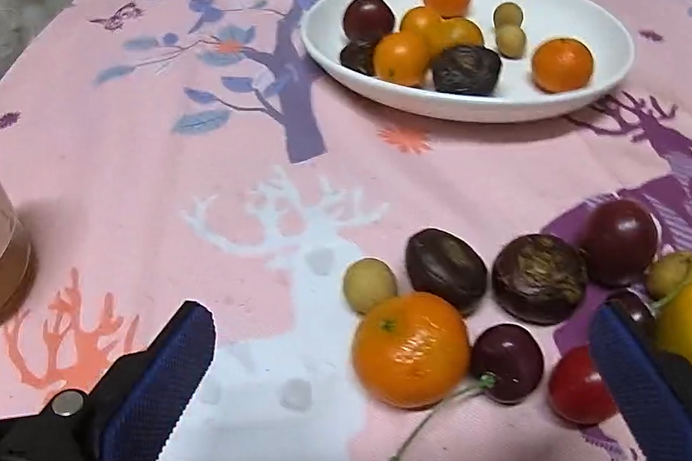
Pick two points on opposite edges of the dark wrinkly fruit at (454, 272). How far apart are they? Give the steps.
True size ≈ 3.7 cm
Edges: (405, 248), (486, 288)
Size in the image = √((486 − 405)² + (288 − 248)²) = 90 px
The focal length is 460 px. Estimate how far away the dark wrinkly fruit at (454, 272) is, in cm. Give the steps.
Distance from the camera = focal length × true size ÷ size in the image = 460 × 3.7 ÷ 90 = 18.9 cm
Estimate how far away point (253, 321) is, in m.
0.183
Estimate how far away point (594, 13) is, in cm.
36.0
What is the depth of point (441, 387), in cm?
14.5
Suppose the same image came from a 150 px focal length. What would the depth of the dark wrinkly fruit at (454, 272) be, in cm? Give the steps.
Distance from the camera = focal length × true size ÷ size in the image = 150 × 3.7 ÷ 90 = 6.2 cm
